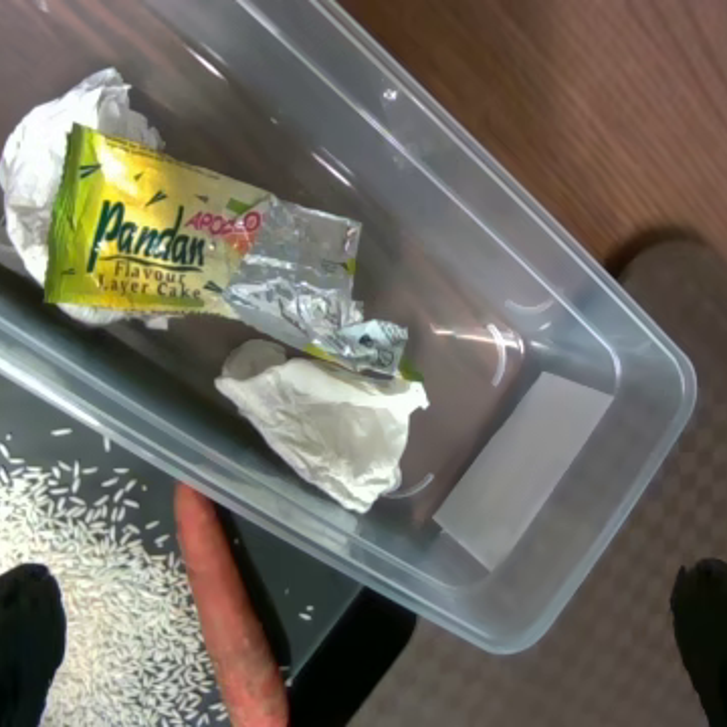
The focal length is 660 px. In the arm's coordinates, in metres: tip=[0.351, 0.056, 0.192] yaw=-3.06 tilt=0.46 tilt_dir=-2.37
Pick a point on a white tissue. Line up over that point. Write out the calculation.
White tissue: at (330, 414)
Spot straight below the gripper: (195, 371)
Offset right in the image ≈ 0.048 m
Offset up in the image ≈ -0.014 m
Image right, in the arm's axes = (cos(yaw), sin(yaw)) = (cos(-3.06), sin(-3.06)) = (-0.997, -0.082)
Image up, in the arm's axes = (-sin(yaw), cos(yaw)) = (0.082, -0.997)
Move = offset right × image right + offset up × image up = 0.048 × (-0.997, -0.082) + (-0.014) × (0.082, -0.997) = (-0.049, 0.010) m
New position = tip + move = (0.351, 0.056) + (-0.049, 0.010) = (0.302, 0.066) m
Length of the move = √((-0.049)² + 0.010²) = 0.050 m
Lined up before moving (within 0.02 m)? 0.050 ≥ 0.02, so no
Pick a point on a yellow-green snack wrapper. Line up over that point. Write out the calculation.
Yellow-green snack wrapper: at (154, 223)
Spot straight below the gripper: (195, 371)
Offset right in the image ≈ -0.016 m
Offset up in the image ≈ 0.060 m
Image right, in the arm's axes = (cos(yaw), sin(yaw)) = (cos(-3.06), sin(-3.06)) = (-0.997, -0.082)
Image up, in the arm's axes = (-sin(yaw), cos(yaw)) = (0.082, -0.997)
Move = offset right × image right + offset up × image up = -0.016 × (-0.997, -0.082) + 0.060 × (0.082, -0.997) = (0.021, -0.059) m
New position = tip + move = (0.351, 0.056) + (0.021, -0.059) = (0.372, -0.003) m
Length of the move = √(0.021² + (-0.059)²) = 0.063 m
Lined up before moving (within 0.02 m)? 0.063 ≥ 0.02, so no
